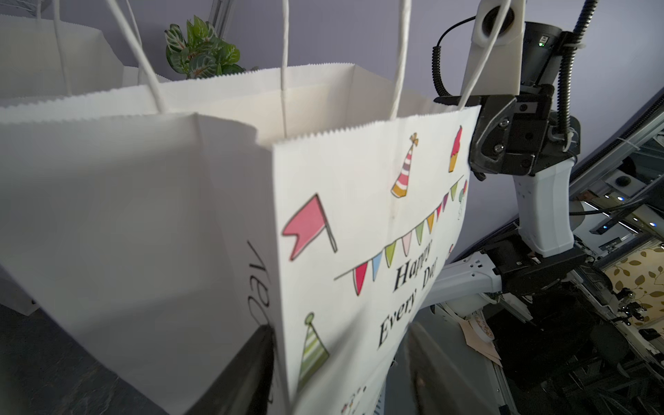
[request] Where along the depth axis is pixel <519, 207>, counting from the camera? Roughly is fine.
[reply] 39 cm
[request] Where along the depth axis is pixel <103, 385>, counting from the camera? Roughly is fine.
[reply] 29 cm
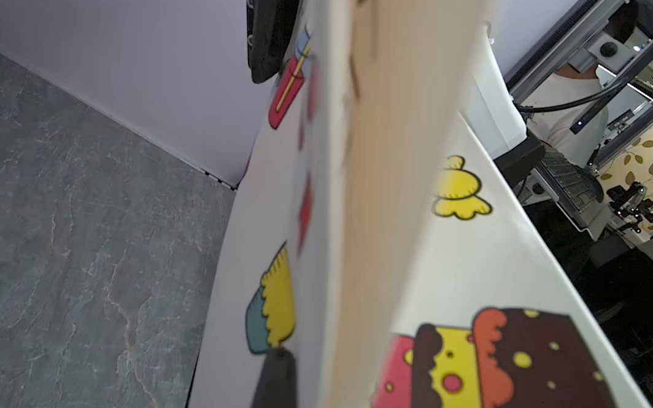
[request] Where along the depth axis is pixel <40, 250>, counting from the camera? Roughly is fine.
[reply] 49 cm
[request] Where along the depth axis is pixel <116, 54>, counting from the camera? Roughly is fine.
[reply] 65 cm
